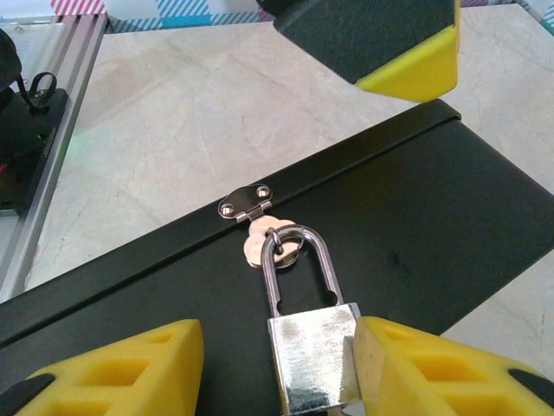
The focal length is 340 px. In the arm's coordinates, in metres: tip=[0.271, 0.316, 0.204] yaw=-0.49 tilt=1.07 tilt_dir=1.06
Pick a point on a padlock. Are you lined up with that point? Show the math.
Padlock: at (312, 340)
Spot straight below the gripper: (278, 338)
Gap right in the picture ~ 0.009 m
Gap up in the picture ~ 0.000 m
Picture right, in the arm's axes = (cos(yaw), sin(yaw)) = (cos(-0.49), sin(-0.49)) = (0.882, -0.471)
Picture up, in the arm's axes = (-sin(yaw), cos(yaw)) = (0.471, 0.882)
Move = gap right * picture right + gap up * picture up = 0.009 * (0.882, -0.471) + 0.000 * (0.471, 0.882) = (0.008, -0.004) m
Goal = tip + move = (0.271, 0.316) + (0.008, -0.004) = (0.279, 0.312) m
Distance to move = sqrt(0.008**2 + (-0.004)**2) = 0.009 m
Lined up (within 0.02 m)? 0.009 < 0.02, so yes
